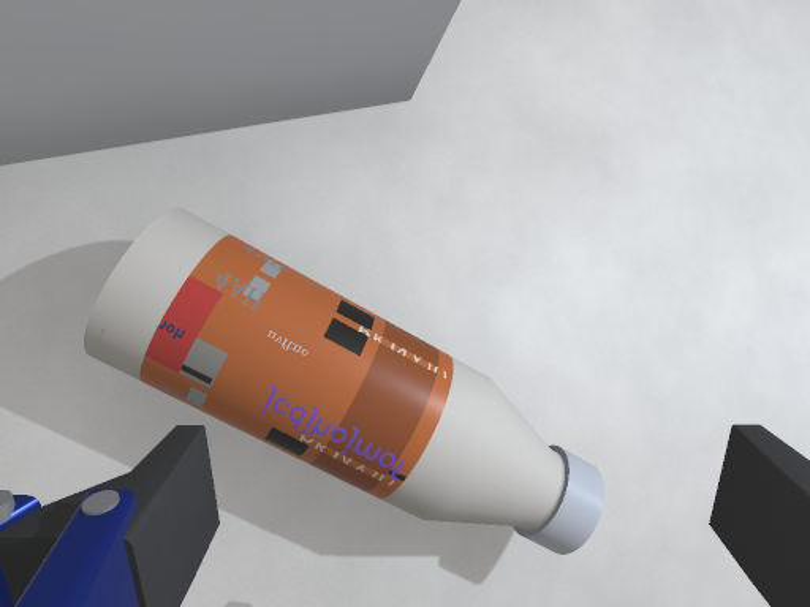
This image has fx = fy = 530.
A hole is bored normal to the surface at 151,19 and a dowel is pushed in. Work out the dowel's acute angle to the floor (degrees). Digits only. 0
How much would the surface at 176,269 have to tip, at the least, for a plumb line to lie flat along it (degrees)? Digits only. 79
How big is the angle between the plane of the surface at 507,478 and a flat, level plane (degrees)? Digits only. 22
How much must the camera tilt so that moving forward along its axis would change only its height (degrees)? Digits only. 18
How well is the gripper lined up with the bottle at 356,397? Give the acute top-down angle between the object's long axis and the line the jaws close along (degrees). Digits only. 27
